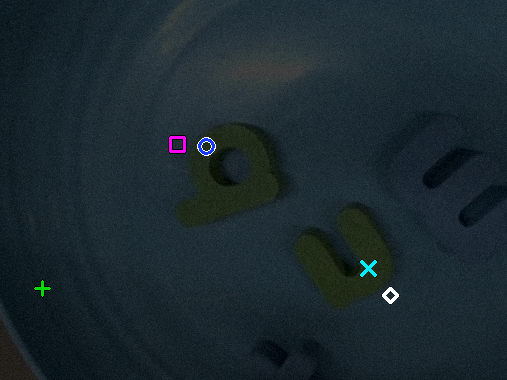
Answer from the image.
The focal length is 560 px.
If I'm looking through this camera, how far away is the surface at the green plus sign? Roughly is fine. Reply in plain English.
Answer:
The image puts the surface at the green plus sign at a depth of 17 cm.
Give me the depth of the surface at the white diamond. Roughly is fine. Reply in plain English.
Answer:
The camera's distance to the surface at the white diamond comes out to 16 cm.
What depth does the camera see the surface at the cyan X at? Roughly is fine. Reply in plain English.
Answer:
Relative to the camera, the surface at the cyan X sits at a depth of 15 cm.
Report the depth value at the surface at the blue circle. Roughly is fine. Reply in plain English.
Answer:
The z-distance from the camera to the surface at the blue circle is 16 cm.
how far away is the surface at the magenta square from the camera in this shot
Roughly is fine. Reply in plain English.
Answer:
The surface at the magenta square has a depth from the camera of 17 cm.
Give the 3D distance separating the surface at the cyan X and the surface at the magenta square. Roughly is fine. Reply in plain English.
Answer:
The distance from the surface at the cyan X to the surface at the magenta square is 7 cm.
